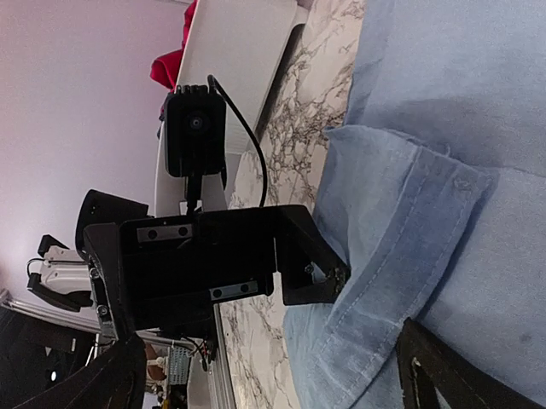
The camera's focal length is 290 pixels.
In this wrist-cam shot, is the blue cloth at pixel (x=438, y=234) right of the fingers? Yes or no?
yes
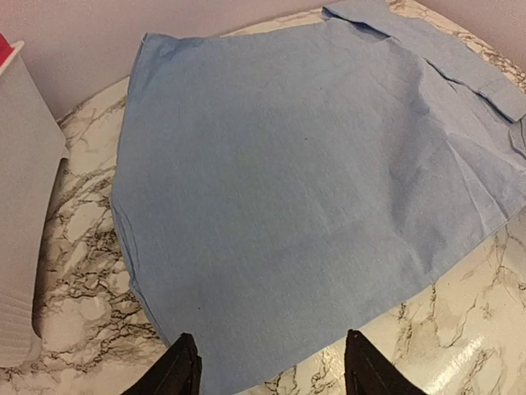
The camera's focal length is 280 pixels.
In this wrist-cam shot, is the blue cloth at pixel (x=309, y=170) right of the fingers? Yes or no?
yes
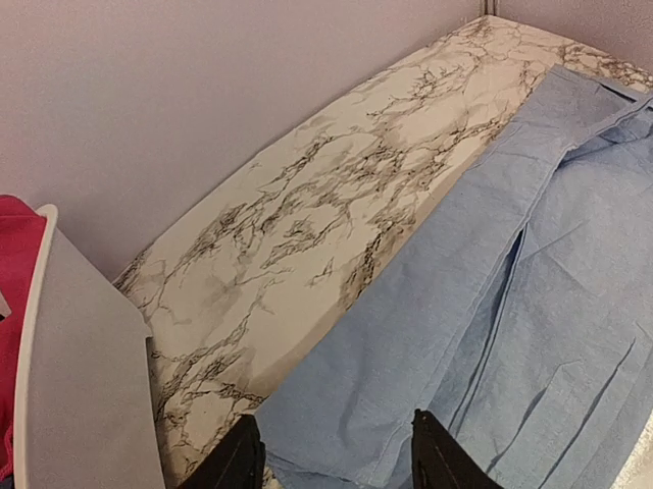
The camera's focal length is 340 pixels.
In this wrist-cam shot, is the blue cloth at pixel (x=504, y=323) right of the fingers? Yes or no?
yes
